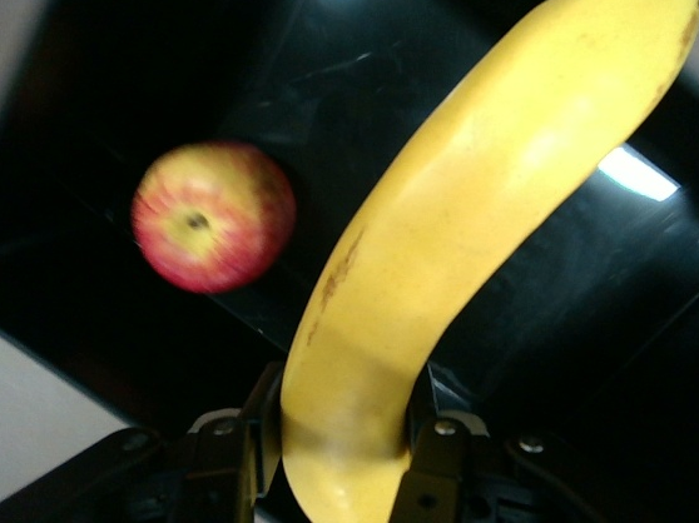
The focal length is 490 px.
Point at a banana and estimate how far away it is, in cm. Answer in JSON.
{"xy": [558, 94], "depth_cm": 9.9}
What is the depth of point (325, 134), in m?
0.265
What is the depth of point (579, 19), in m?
0.098
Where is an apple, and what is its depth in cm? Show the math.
Location: (213, 207)
Opposite edges: (132, 217), (295, 217)
Size in the image = 295 − 132 = 163 px
True size ≈ 7.5 cm
Depth = focal length × true size / size in the image = 490 × 7.5 / 163 = 22.5 cm
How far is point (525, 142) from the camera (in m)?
0.102
